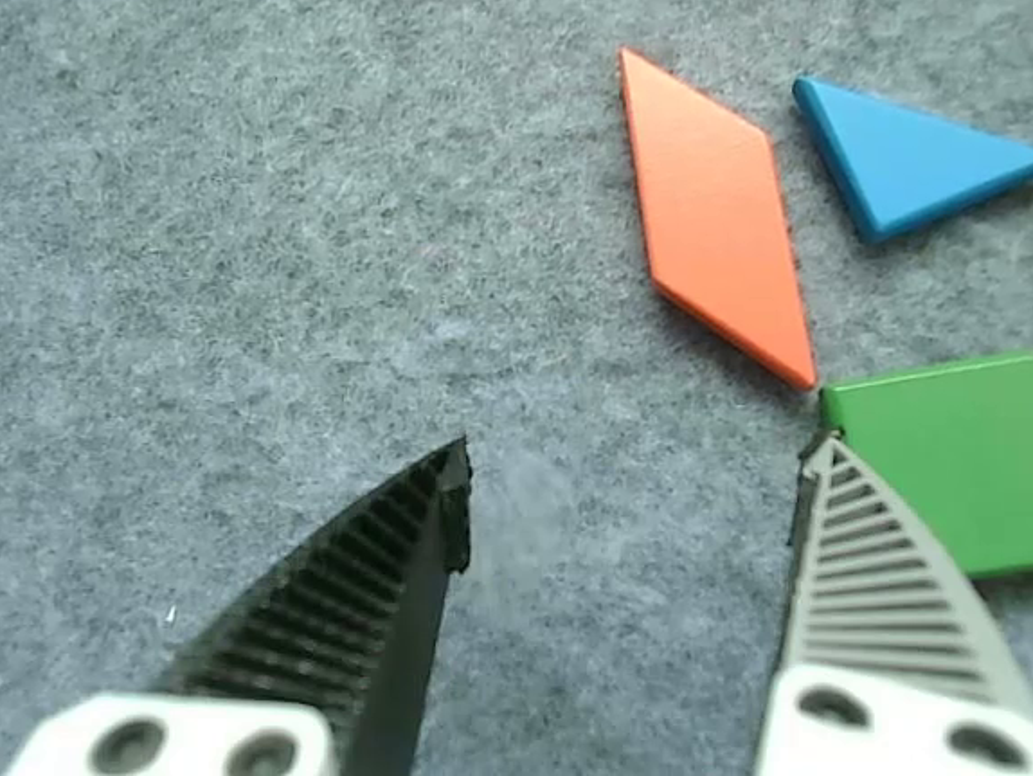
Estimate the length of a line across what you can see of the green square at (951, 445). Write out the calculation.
Real span ~ 3.4 cm
Endpoints: (937, 366), (976, 577)
Span in pixels = sqrt((976 - 937)**2 + (577 - 366)**2) = 215 px
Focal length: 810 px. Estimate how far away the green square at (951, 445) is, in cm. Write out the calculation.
Depth = focal length * real span / span in pixels = 810 * 3.4 / 215 = 12.8 cm
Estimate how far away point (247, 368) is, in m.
0.170
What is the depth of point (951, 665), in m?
0.077
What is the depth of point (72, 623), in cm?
16.6
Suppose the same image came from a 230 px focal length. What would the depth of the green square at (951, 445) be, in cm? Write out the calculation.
Depth = focal length * real span / span in pixels = 230 * 3.4 / 215 = 3.6 cm
